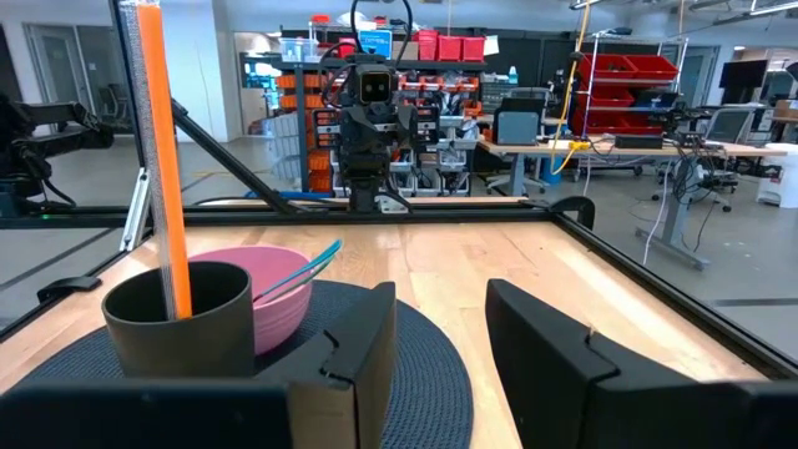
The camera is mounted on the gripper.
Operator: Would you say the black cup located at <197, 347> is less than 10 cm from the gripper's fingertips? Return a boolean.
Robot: false
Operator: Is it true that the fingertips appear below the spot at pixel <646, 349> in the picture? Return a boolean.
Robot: False.
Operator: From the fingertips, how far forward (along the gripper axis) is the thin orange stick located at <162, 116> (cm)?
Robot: Only counting the approach direction, the thin orange stick located at <162, 116> is forward of the fingertip plane by 6.3 cm.
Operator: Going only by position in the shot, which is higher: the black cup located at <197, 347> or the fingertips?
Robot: The fingertips are higher in the shot.
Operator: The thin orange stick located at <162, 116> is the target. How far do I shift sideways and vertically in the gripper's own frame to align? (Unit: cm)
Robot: The in-plane displacement from the gripper axis to the thin orange stick located at <162, 116> amounts to 10.3 cm left and 4.2 cm up.
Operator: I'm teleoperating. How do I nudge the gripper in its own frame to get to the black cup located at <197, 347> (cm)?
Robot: The fingertips will meet the black cup located at <197, 347> after a gripper-frame move of 11.7 cm left, 7.7 cm down and 7.7 cm forward.
